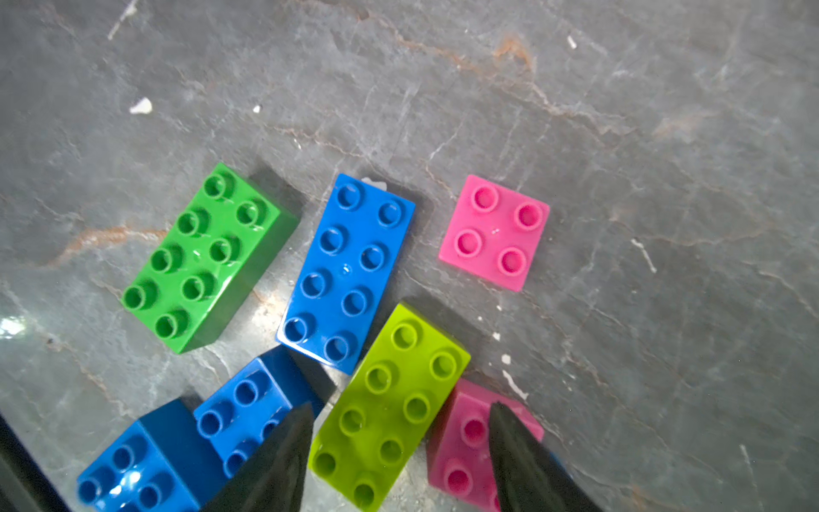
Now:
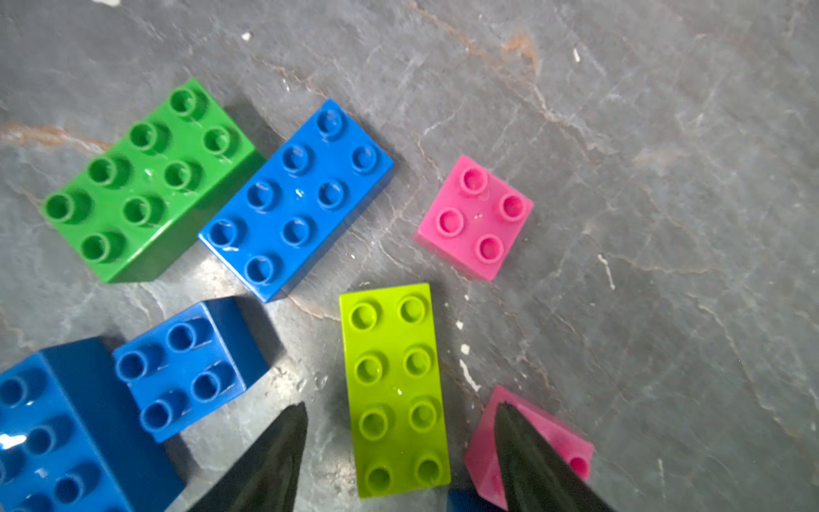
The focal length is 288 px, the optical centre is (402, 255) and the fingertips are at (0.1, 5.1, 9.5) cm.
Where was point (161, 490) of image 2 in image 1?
out of view
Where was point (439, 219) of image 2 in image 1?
[458, 242]
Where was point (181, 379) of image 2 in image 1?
[252, 429]
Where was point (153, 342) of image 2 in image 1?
[223, 399]
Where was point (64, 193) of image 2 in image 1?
[136, 285]
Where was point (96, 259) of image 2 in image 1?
[168, 336]
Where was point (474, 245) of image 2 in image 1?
[496, 260]
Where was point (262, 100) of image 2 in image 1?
[279, 163]
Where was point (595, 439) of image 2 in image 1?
[662, 432]
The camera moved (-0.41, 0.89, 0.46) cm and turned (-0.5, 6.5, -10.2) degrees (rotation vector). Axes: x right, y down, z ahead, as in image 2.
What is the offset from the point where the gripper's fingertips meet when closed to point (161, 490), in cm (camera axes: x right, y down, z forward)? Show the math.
Match in image 1: out of view, so can't triangulate
Estimated depth ~ 10.0 cm
Right of the camera ~ -8.4 cm
Down from the camera ~ 7.7 cm
From the fingertips = (right, down, depth) - fingertips = (-8.4, 7.7, 10.0) - (0.1, 5.1, 9.5) = (-8.5, 2.6, 0.5) cm
Between the fingers? no
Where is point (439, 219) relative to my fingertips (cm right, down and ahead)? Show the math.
Match in image 1: (458, 242)
Lens distortion: small
Without the rotation = (458, 242) rotated by (0.5, -6.5, 10.2) degrees = (426, 247)
Shift in y = 247 - 219 = 28 px
Pixels from centre = 247 - 255 = -8 px
Depth = (focal length * move down - pixels from centre * move ahead) / shift = (288 * 0.89 - (-8) * 0.46) / 28 = (256.32 - (-3.68)) / 28 = 260 / 28 = 9.3 cm
Right of the camera = (x - centre x) * depth / focal length = (439 - 402) * 9.3 / 288 = 1.2 cm
Down from the camera = (y - centre y) * depth / focal length = (219 - 255) * 9.3 / 288 = -1.2 cm
From the fingertips = (right, down, depth) - fingertips = (1.2, -1.2, 9.3) - (0.1, 5.1, 9.5) = (1.1, -6.3, -0.2) cm
Between the fingers? no
